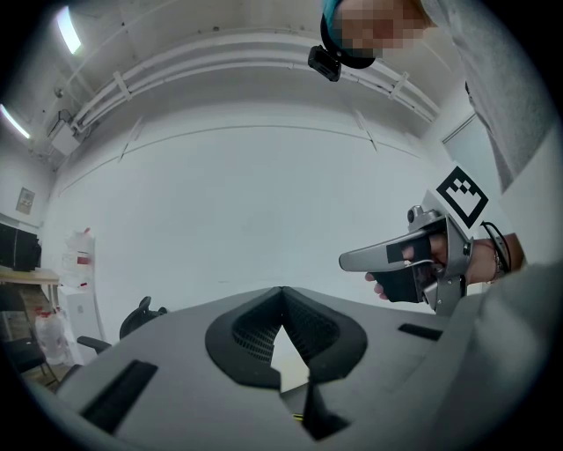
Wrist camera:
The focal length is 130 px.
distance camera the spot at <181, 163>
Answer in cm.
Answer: 78.9 cm.
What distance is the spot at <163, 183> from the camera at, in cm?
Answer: 74.1 cm.
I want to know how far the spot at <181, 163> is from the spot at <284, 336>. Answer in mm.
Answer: 1282 mm.
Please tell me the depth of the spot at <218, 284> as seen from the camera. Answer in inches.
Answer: 24.8 in.
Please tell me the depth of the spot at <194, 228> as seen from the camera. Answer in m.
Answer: 0.691 m.
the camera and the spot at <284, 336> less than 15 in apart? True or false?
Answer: False.
